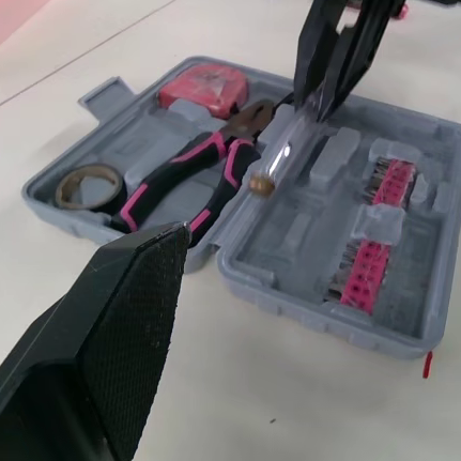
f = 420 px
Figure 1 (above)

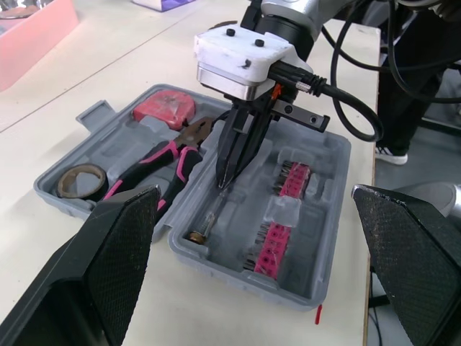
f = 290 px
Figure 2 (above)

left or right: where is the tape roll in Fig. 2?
Left.
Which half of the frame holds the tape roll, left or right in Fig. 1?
Left.
